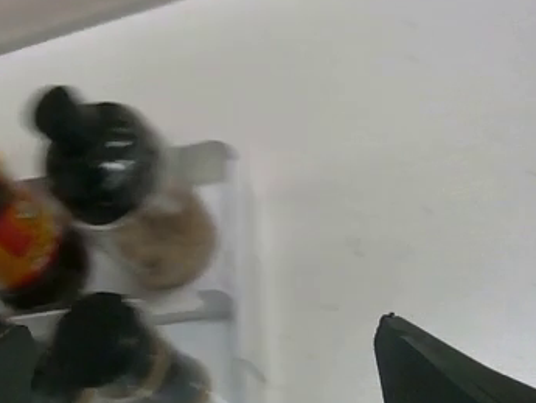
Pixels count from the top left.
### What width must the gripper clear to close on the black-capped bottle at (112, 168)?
56 millimetres.

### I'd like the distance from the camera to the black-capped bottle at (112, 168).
279 millimetres.

